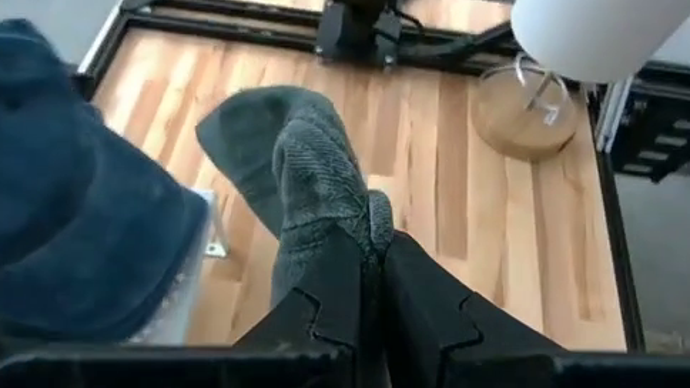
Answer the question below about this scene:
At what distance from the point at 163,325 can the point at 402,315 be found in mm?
347

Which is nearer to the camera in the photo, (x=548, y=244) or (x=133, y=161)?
(x=133, y=161)

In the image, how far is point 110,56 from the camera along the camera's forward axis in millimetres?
671

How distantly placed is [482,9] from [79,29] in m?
1.70

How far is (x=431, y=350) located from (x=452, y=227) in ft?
1.78

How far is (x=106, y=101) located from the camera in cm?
64.1

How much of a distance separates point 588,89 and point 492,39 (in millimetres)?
166

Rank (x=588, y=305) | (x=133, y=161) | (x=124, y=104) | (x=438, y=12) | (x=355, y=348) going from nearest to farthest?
(x=355, y=348), (x=133, y=161), (x=588, y=305), (x=124, y=104), (x=438, y=12)

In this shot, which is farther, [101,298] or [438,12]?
[438,12]

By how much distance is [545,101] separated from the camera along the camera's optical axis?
25.58 inches

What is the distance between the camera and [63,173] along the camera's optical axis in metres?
0.31

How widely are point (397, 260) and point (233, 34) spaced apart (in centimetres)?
69.7

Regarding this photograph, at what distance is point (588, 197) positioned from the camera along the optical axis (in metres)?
0.63

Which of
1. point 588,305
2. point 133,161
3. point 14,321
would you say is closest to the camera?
point 14,321

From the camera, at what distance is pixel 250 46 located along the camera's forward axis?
2.344 feet

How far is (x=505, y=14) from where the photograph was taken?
78.6cm

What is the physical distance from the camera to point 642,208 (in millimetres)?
1625

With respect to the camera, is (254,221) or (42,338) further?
(254,221)

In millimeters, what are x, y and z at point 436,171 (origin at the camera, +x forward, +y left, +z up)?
(632, -124, 30)

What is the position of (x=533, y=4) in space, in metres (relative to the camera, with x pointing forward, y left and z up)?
(0.493, -0.201, 0.202)

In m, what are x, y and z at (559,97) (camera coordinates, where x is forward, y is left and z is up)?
(0.657, -0.301, 0.136)

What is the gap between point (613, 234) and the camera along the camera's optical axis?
0.61 metres
